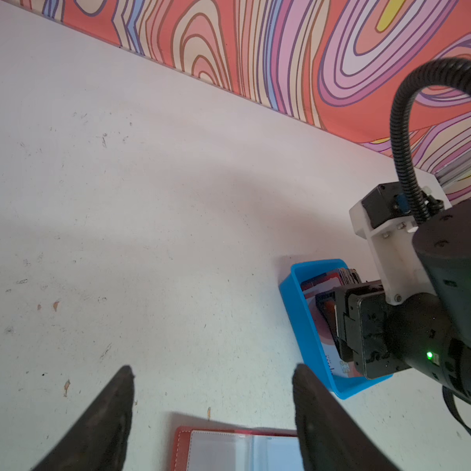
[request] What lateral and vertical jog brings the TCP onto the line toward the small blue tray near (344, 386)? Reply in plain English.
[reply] I'd say 13.4 cm to the right and 16.6 cm down.
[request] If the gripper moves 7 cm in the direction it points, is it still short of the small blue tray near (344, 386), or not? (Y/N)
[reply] Y
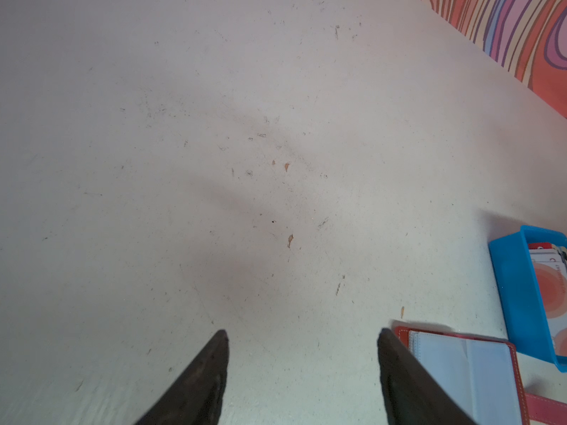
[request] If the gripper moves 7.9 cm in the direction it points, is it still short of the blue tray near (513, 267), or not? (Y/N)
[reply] Y
